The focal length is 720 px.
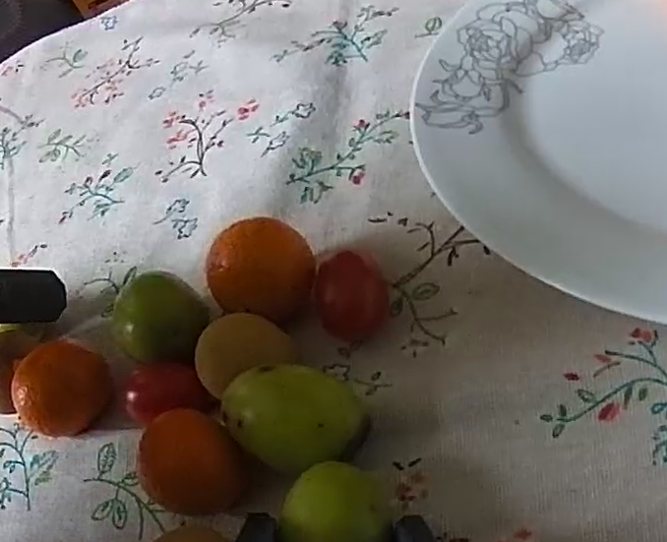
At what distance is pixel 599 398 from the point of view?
0.17 m

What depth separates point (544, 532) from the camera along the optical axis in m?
0.15

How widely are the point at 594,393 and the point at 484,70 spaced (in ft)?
0.43

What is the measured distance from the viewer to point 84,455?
0.22 meters

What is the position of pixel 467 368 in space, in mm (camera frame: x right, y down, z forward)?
(36, 25, 191)

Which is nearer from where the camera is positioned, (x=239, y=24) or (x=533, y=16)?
(x=533, y=16)

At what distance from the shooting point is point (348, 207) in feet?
0.81

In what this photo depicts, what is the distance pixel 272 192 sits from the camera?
0.865 feet

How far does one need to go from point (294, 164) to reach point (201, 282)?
2.23 inches

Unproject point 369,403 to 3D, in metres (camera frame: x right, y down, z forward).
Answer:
(0.010, 0.036, 0.195)

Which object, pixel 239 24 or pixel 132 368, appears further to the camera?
pixel 239 24

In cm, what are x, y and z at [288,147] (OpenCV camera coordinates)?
(-1.7, -4.7, 27.5)

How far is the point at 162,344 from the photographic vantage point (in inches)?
8.42

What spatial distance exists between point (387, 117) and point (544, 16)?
0.246 ft

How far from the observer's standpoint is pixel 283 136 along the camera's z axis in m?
0.28

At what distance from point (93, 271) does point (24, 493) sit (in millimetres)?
94

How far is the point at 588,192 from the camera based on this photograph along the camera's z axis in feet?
0.69

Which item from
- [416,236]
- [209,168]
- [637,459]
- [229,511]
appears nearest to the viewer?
[637,459]

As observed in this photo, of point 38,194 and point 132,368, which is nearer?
point 132,368

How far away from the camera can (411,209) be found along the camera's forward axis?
0.769 feet

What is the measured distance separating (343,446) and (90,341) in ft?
0.39

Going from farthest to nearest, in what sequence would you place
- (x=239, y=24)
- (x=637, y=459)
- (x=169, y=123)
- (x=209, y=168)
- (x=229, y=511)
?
(x=239, y=24) > (x=169, y=123) > (x=209, y=168) > (x=229, y=511) > (x=637, y=459)

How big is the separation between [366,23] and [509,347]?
190mm
